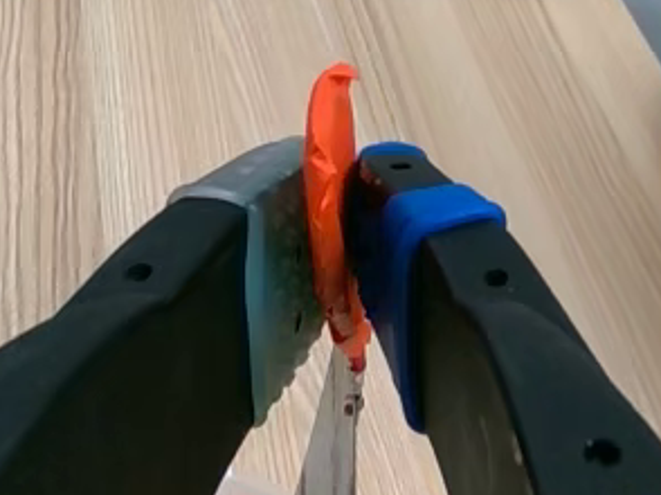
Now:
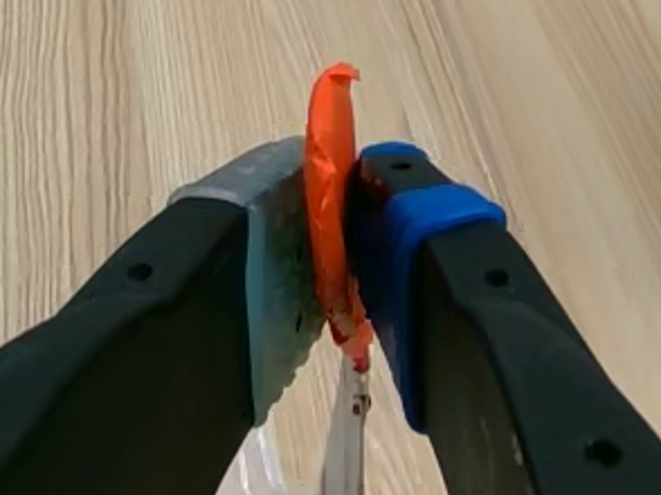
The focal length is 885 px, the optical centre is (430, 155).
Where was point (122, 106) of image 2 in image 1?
[73, 120]
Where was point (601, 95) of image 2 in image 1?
[531, 134]
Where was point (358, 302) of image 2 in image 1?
on the gripper
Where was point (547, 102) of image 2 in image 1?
[481, 138]
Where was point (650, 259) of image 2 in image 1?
[573, 288]
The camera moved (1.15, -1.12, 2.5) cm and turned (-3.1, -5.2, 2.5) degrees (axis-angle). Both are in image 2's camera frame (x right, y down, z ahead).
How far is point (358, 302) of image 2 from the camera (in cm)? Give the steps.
Match in image 1: it moves with the camera, so can't triangulate
Depth ≈ 12.3 cm
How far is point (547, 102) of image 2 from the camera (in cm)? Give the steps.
Match in image 1: (481, 138)
Lens distortion: small
Corrected for the turn = (481, 138) rotated by (3.1, 5.2, -2.5) degrees = (561, 86)
Parallax in y = 86 − 102 = -16 px
Pixels from centre = 86 − 155 = -69 px
Depth = (focal length × move down − pixels from centre × move ahead) / parallax = (885 × (-1.12) − (-69) × 2.5) / (-16) = (-991.2 − (-172.5)) / (-16) = -818.7 / (-16) = 51.2 cm
